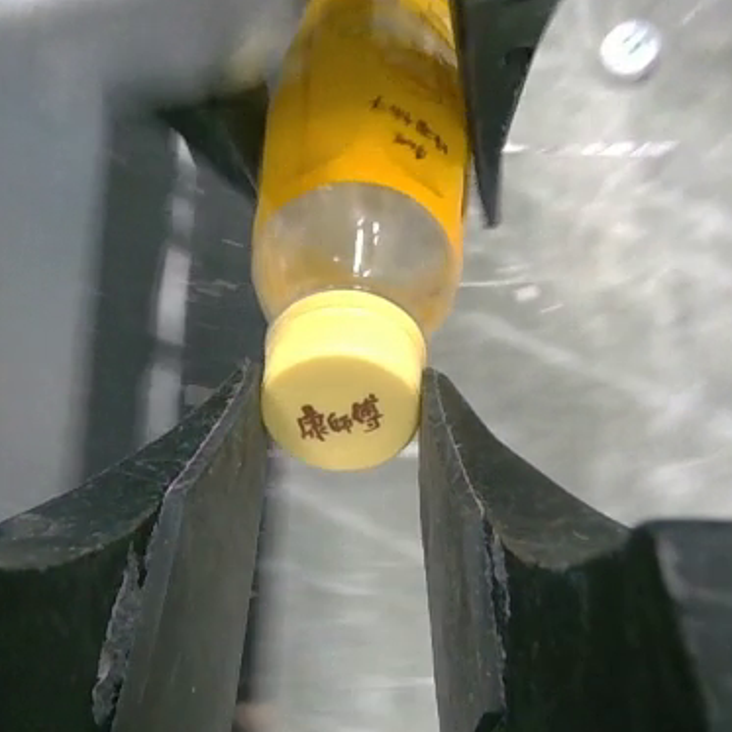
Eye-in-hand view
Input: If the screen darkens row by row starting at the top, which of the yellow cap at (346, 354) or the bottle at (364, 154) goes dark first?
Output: the bottle
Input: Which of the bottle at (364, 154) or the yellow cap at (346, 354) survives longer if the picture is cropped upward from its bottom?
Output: the bottle
